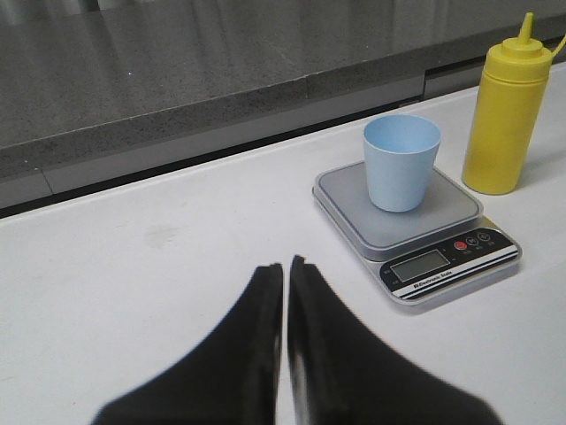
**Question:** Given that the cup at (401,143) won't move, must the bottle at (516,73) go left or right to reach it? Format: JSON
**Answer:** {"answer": "left"}

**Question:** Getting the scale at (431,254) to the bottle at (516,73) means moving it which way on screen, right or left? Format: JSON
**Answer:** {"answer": "right"}

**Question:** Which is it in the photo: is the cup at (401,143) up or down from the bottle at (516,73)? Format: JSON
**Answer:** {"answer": "down"}

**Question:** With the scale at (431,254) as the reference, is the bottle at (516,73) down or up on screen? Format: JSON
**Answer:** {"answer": "up"}

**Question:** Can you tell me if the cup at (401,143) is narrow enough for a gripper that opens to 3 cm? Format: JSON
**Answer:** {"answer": false}

